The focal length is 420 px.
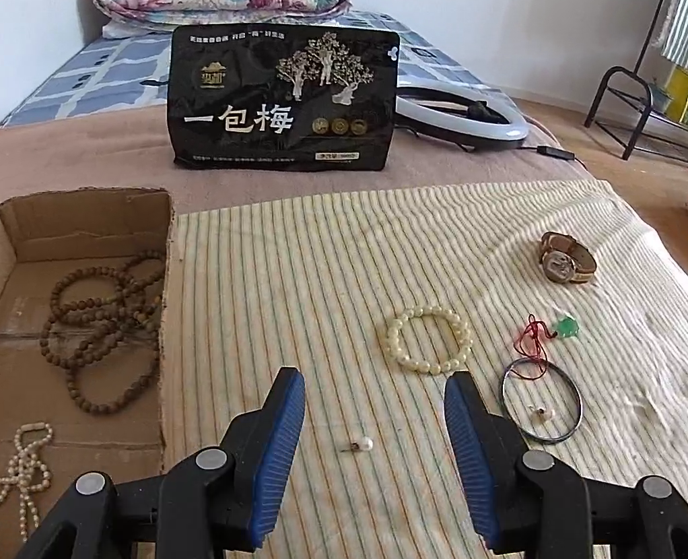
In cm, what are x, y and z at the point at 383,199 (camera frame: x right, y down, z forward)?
(3.8, -7.8, 40.0)

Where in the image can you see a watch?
(567, 258)

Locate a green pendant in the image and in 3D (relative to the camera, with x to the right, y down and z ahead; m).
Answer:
(566, 329), at (0.182, 0.042, 0.305)

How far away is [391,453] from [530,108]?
2.008 metres

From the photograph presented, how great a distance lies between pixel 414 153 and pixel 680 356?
0.382 metres

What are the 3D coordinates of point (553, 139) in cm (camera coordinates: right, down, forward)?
(37.2, -25.2, 64.7)

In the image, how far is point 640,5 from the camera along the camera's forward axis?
4.667ft

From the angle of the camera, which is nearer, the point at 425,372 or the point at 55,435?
the point at 55,435

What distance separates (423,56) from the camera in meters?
0.956

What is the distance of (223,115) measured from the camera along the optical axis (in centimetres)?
38.2

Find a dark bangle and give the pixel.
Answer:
(540, 401)

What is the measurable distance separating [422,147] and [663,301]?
34.8 centimetres

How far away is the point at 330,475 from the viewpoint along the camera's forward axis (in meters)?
0.211

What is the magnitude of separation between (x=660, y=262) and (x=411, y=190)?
325 mm

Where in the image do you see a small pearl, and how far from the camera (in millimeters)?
(364, 445), 224 millimeters

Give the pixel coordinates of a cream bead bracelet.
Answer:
(429,339)

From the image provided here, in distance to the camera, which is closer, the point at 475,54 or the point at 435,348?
the point at 435,348

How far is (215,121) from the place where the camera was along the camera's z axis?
0.383 meters

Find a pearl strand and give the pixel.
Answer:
(24,467)

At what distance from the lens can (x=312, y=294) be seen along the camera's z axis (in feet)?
0.999

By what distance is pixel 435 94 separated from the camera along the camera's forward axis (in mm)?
673

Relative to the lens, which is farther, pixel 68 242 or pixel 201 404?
pixel 68 242

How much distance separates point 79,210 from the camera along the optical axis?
0.266 meters
